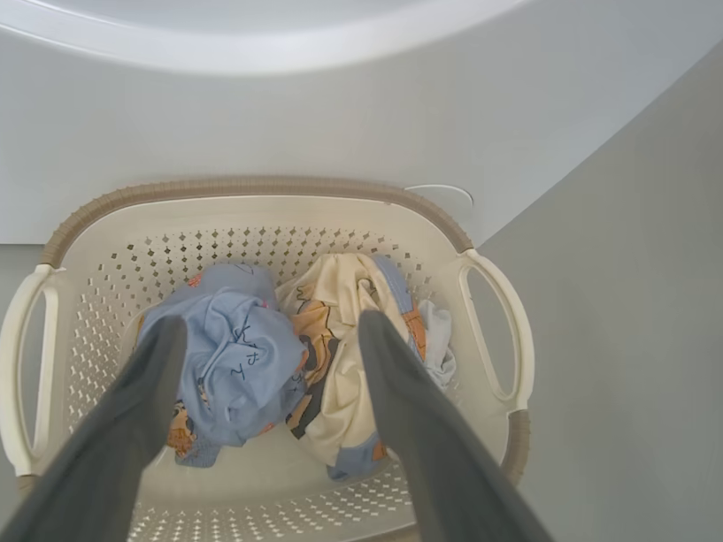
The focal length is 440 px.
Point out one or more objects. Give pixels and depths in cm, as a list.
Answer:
- oval cream basket (250,188): 29.3 cm

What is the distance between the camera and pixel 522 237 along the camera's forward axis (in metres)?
0.533

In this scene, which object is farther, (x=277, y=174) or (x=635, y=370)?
(x=635, y=370)

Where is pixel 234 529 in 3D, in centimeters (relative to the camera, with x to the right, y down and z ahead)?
(-7.7, 15.8, 26.3)

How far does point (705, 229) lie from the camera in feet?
2.129

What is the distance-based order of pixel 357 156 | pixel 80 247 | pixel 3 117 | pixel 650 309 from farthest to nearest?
pixel 650 309 → pixel 357 156 → pixel 80 247 → pixel 3 117

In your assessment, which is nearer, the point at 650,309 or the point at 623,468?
the point at 623,468

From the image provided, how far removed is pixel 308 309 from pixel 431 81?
0.178m

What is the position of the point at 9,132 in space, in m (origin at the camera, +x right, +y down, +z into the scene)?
(-0.197, -0.078, 0.211)

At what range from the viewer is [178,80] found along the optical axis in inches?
8.15

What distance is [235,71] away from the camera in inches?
8.40

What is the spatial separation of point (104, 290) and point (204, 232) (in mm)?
82

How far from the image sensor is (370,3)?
0.681 ft

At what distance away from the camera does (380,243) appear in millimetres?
358

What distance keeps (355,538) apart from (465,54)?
26.5cm

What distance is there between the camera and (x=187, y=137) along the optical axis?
0.248 metres

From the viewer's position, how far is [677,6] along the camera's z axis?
0.752ft

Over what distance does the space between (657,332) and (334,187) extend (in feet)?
1.405
